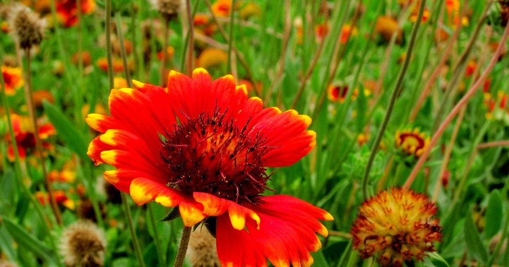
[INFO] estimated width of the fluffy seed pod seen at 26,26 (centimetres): 2.5
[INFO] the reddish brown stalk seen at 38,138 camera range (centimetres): 38.6
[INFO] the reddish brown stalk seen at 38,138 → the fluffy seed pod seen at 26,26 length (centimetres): 6.1
